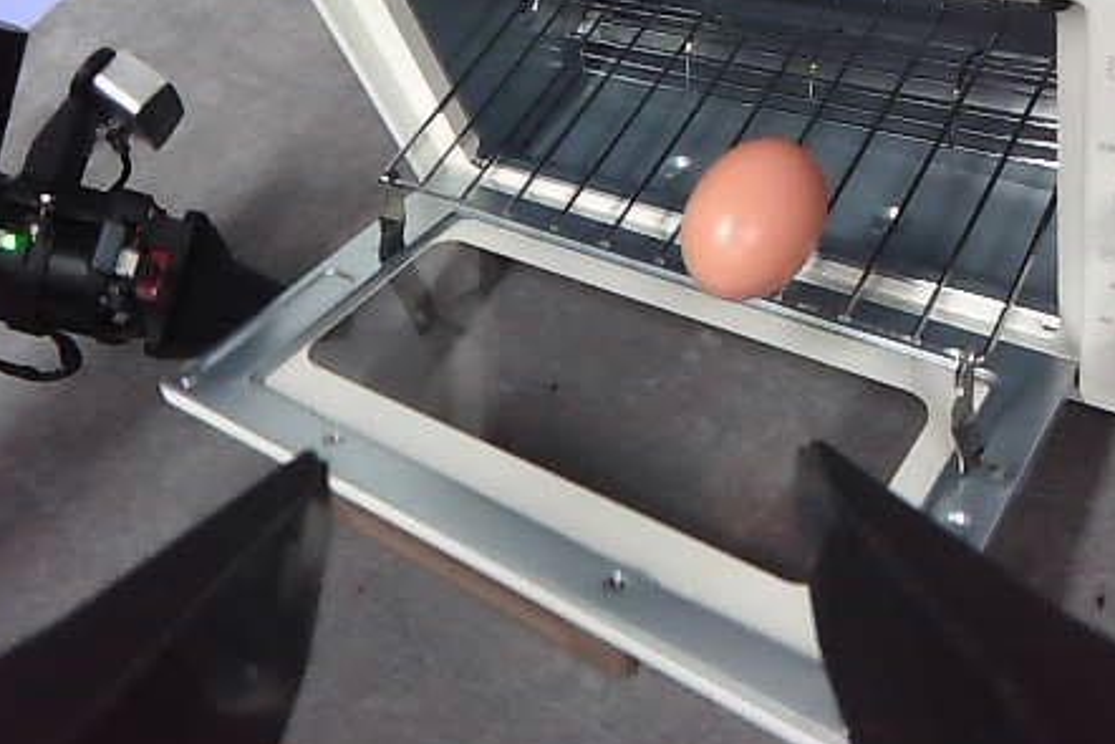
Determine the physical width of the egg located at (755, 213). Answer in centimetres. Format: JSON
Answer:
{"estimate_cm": 5.6}
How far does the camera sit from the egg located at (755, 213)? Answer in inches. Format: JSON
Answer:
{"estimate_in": 14.4}
